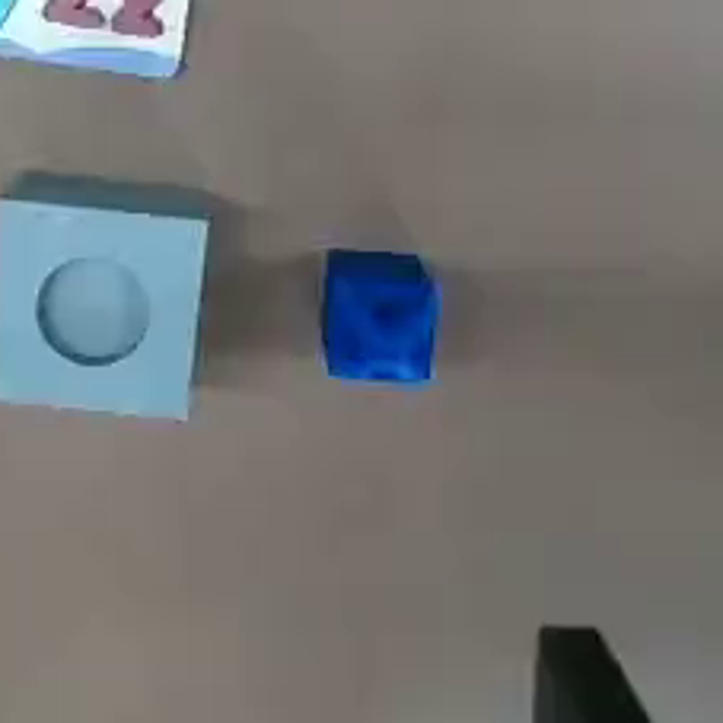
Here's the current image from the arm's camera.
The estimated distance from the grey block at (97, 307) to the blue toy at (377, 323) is 12.2 cm.
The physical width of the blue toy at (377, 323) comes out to 5.5 cm.
